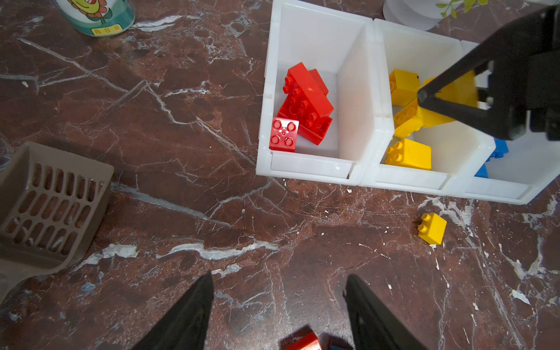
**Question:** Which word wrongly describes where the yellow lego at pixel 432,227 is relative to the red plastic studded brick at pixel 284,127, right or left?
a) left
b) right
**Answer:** a)

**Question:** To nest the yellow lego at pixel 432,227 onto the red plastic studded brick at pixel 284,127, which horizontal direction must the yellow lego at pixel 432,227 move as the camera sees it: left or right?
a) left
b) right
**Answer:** a)

